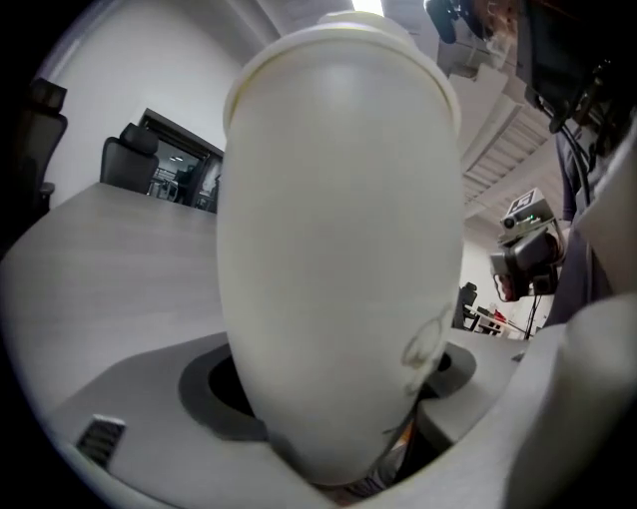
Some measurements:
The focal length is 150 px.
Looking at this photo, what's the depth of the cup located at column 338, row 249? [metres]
Around 0.059 m.
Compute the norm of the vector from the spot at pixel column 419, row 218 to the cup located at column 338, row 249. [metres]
Around 0.040 m.
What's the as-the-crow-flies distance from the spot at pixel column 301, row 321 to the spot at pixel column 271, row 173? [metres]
Around 0.069 m.
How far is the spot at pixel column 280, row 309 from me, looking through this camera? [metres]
Around 0.064 m.
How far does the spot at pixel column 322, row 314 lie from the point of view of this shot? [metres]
Around 0.061 m.
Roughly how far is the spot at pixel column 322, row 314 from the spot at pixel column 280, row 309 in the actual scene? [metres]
Around 0.019 m.
